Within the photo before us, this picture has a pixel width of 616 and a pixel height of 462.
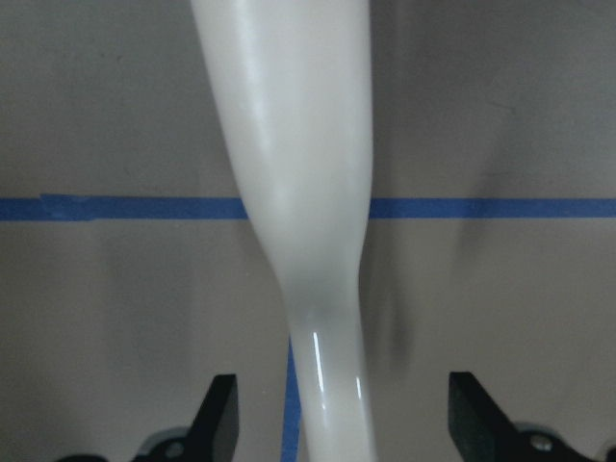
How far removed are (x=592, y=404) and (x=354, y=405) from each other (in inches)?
8.96

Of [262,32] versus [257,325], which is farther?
[257,325]

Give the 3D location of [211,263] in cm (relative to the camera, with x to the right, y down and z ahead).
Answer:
(-4.3, 1.5, 18.7)

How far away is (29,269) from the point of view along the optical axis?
0.176 m

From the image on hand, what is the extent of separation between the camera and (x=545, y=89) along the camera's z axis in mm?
167

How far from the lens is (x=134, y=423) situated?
0.232 meters

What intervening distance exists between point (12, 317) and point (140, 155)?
9.6cm

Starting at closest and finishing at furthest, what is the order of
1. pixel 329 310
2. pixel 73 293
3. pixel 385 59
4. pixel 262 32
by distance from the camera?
pixel 262 32 < pixel 329 310 < pixel 385 59 < pixel 73 293

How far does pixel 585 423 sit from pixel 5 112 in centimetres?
36.3

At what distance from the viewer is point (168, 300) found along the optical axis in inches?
7.63

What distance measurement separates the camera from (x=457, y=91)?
163 millimetres

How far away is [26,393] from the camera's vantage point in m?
0.210

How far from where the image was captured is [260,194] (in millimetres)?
111

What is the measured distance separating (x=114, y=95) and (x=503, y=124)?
142 millimetres

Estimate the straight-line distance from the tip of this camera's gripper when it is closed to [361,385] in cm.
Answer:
2.1

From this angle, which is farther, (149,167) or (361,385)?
(149,167)

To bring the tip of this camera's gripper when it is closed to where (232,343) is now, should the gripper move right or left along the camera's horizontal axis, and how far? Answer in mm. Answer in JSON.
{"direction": "left", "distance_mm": 50}

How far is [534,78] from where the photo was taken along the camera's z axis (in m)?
0.164

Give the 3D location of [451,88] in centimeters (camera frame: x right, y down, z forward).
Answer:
(5.0, -5.1, 16.2)

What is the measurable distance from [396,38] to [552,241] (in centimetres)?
12.3

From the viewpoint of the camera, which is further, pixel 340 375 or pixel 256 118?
pixel 340 375

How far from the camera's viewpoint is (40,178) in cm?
15.8

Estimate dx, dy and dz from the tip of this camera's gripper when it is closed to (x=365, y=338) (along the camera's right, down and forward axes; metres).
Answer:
(0.015, -0.004, 0.064)

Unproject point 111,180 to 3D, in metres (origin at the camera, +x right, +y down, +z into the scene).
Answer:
(-0.074, -0.017, 0.162)

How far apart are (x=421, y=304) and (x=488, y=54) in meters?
0.116

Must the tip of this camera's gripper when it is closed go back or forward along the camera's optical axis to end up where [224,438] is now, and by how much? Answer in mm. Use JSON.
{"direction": "back", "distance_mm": 29}

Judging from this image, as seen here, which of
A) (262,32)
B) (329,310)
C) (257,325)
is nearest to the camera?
(262,32)
